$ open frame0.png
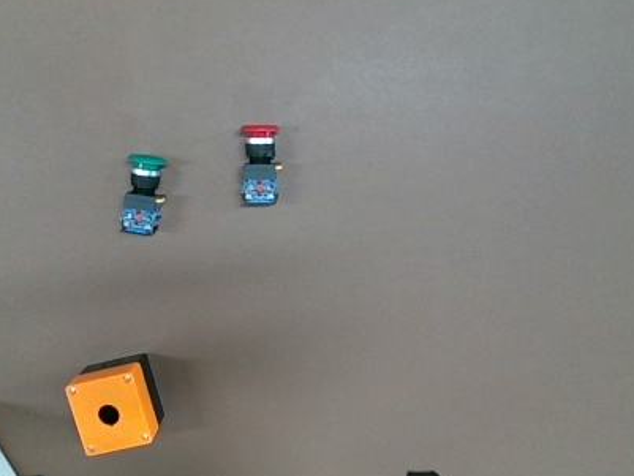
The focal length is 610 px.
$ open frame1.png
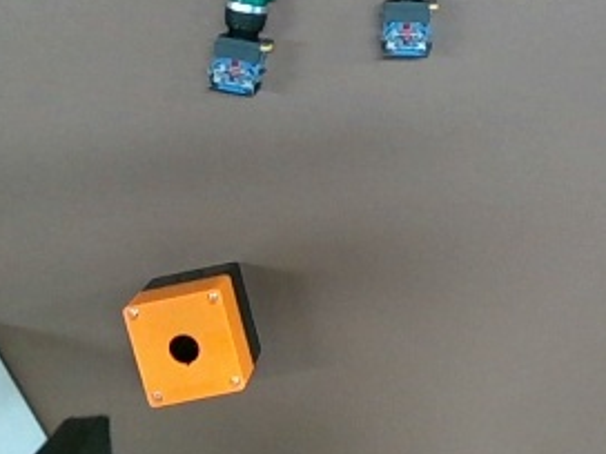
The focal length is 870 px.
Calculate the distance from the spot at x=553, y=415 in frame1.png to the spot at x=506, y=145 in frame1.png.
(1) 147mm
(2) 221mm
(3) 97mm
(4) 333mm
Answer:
2
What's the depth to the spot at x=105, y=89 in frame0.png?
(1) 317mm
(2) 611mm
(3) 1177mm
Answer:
2
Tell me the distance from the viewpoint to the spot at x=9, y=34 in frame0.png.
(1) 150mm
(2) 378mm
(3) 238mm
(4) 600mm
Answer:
4
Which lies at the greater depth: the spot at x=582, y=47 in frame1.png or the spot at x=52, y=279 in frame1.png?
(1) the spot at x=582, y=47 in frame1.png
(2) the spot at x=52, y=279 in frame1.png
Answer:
2
